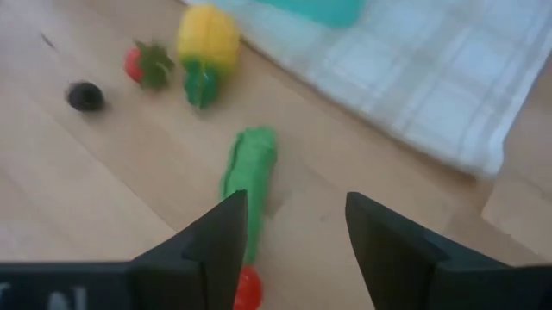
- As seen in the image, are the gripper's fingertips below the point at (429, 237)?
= no
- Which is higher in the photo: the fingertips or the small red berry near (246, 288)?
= the fingertips
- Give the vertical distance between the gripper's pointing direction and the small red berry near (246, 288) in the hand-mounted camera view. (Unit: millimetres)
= down 72
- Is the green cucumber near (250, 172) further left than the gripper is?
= yes
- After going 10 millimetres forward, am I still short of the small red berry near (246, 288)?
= yes
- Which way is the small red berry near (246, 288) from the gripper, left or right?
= left
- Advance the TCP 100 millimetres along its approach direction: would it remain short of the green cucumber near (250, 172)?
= no
